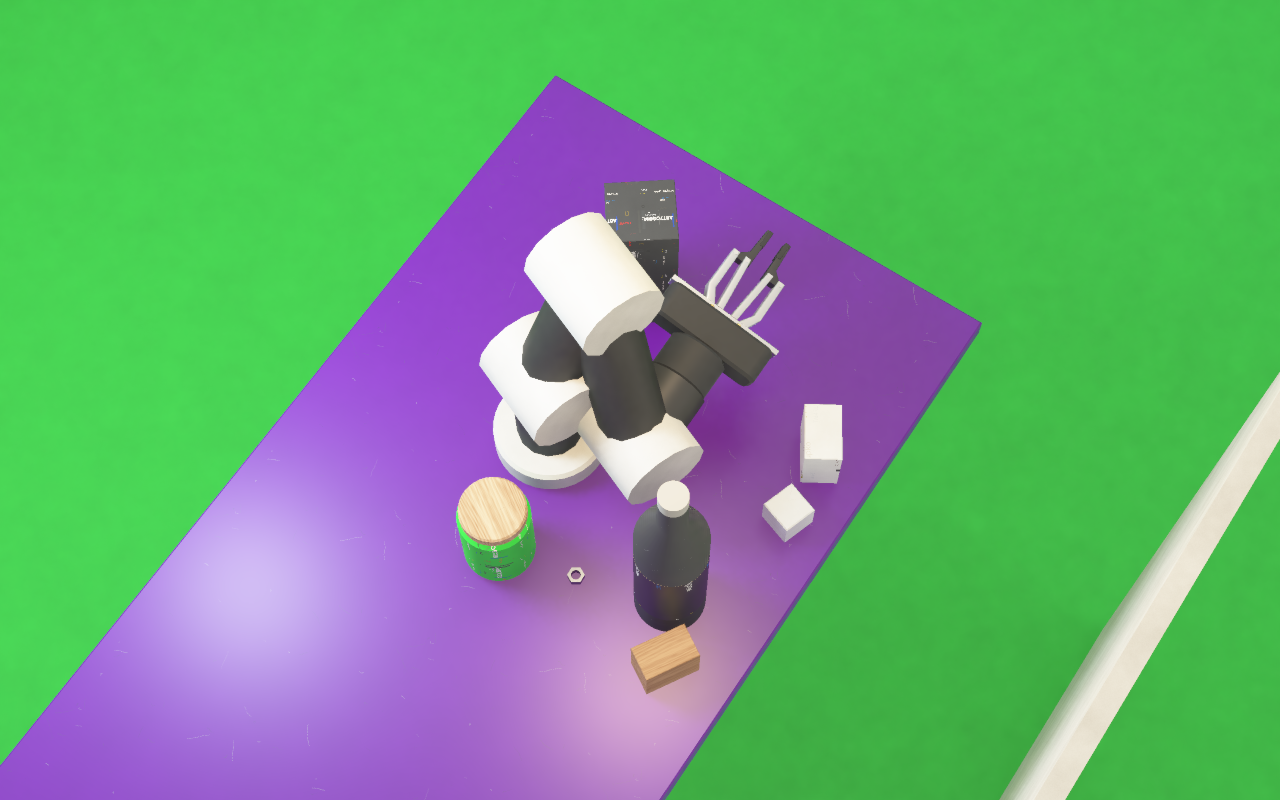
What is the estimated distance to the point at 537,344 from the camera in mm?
2030

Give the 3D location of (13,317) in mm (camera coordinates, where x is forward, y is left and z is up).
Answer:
(3029, 917, 121)

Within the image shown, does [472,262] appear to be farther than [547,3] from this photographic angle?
No

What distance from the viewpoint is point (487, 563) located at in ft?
6.982

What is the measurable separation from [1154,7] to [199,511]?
165.3 cm

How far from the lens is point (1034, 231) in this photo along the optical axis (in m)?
3.082

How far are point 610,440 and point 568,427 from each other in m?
0.048

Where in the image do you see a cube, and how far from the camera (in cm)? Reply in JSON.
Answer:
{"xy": [788, 512], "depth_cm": 217.2}

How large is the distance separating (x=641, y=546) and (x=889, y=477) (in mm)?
1003

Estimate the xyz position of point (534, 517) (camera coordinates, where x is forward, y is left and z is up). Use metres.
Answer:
(2.212, 0.113, -0.126)

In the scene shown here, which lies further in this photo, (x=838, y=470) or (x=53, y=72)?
(x=53, y=72)

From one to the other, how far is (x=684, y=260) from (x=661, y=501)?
1.653 feet

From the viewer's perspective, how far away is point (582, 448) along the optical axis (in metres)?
2.205

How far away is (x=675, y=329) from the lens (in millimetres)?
2141

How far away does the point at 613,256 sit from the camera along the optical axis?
195.4cm

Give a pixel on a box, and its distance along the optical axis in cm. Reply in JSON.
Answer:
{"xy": [821, 443], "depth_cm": 217.0}

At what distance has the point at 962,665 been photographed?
2817mm

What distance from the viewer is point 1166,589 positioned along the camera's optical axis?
1.671 meters

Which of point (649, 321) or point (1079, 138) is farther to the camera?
point (1079, 138)
